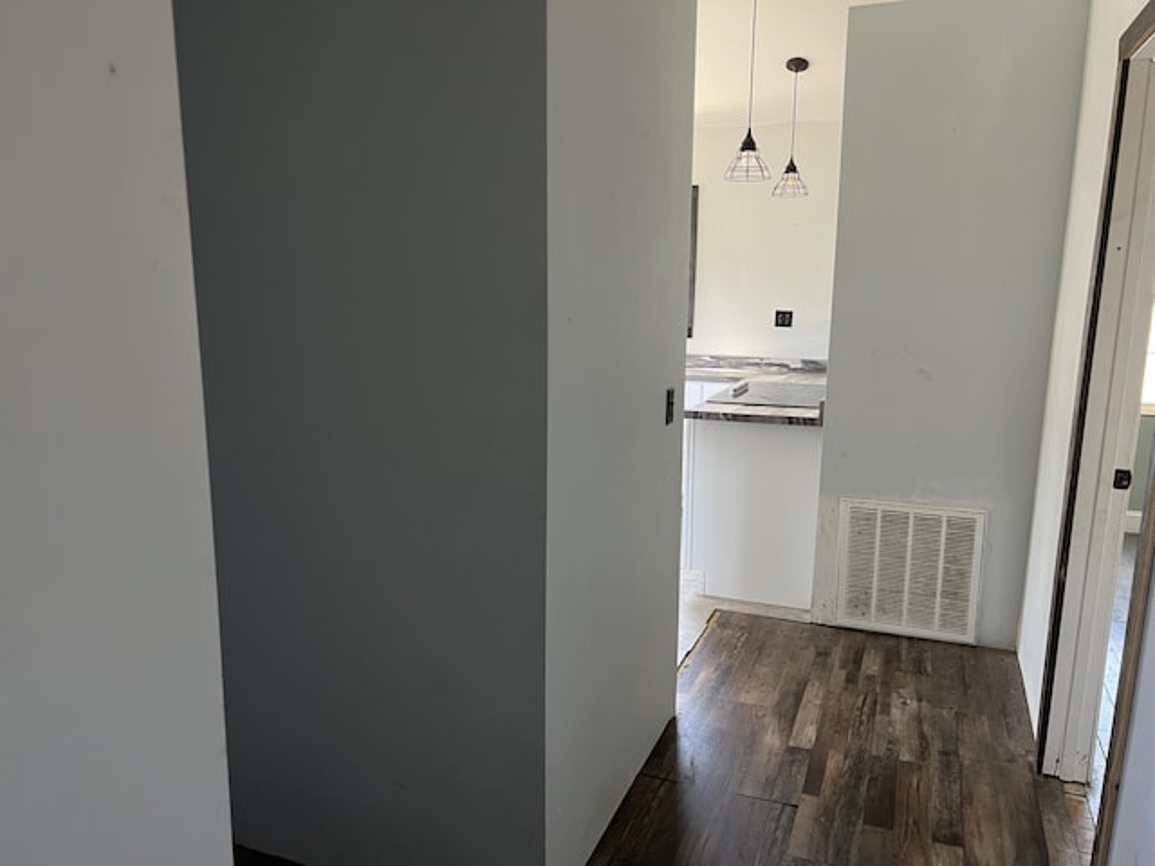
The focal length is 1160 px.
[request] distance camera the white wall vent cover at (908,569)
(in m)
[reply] about 4.43m
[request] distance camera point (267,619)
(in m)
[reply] about 3.26m
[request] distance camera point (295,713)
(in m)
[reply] about 3.28m
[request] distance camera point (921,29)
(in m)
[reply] about 4.19m
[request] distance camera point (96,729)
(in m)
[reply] about 2.22m
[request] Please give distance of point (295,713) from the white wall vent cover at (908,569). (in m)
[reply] about 2.37m
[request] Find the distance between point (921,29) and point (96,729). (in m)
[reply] about 3.55m
